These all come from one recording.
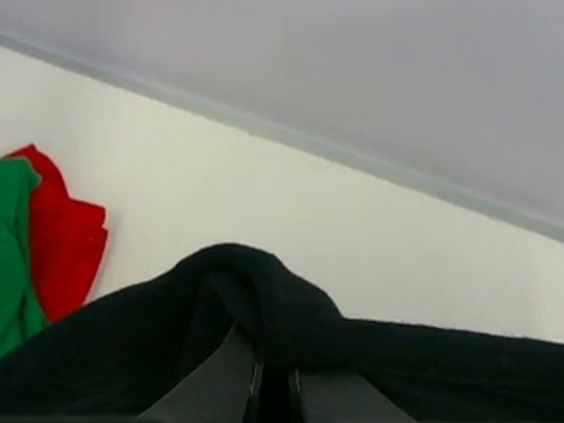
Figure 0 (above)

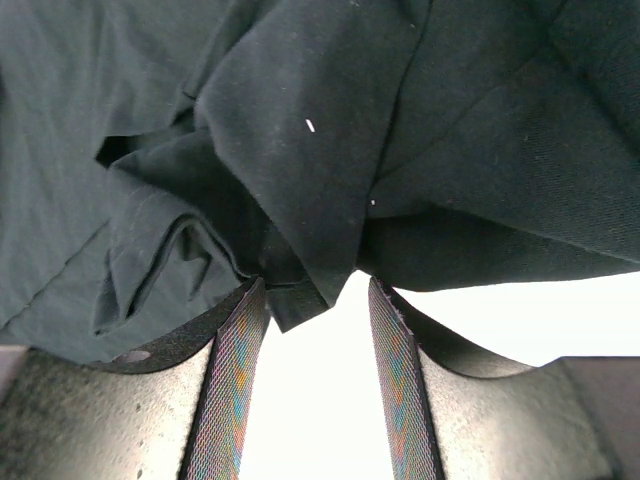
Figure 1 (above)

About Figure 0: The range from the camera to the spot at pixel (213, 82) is 30.5 in.
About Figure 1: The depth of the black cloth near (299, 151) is 4.7 in.
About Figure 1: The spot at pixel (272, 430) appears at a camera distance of 9.0 in.
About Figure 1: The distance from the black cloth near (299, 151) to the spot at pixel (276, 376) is 5.5 in.
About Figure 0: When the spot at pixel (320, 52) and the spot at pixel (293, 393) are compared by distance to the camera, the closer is the spot at pixel (293, 393).
